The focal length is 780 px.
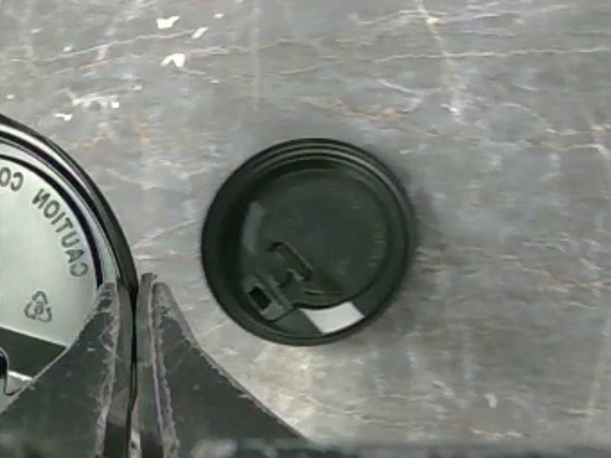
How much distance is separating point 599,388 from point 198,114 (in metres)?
0.213

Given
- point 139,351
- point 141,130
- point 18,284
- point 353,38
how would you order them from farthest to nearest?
point 141,130 > point 353,38 > point 18,284 > point 139,351

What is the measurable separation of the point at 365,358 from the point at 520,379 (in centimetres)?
5.9

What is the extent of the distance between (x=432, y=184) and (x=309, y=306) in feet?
0.241

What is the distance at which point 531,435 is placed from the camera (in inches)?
12.37

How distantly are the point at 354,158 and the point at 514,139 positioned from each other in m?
0.064

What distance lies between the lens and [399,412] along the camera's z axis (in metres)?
0.330

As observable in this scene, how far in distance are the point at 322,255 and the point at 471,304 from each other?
0.208ft

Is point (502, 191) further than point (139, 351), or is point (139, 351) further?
point (502, 191)

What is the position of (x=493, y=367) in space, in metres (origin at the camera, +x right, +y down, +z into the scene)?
(0.070, 0.053, 0.323)

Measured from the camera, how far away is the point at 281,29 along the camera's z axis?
1.273 feet

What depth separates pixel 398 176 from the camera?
1.155ft

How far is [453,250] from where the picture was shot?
338mm

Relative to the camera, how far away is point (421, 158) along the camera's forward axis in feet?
1.154

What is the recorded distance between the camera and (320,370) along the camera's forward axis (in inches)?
13.53

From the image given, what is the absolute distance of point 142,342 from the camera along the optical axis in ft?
0.365

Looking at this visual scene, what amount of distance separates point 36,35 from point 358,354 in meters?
0.266

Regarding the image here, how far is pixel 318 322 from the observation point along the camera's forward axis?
34.3 cm

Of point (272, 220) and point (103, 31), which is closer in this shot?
point (272, 220)

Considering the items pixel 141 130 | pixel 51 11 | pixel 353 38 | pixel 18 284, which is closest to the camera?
pixel 18 284

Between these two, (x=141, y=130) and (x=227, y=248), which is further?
(x=141, y=130)

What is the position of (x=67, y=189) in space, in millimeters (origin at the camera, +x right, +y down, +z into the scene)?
(-47, -8, 149)

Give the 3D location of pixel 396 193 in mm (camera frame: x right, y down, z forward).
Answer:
(35, -15, 335)
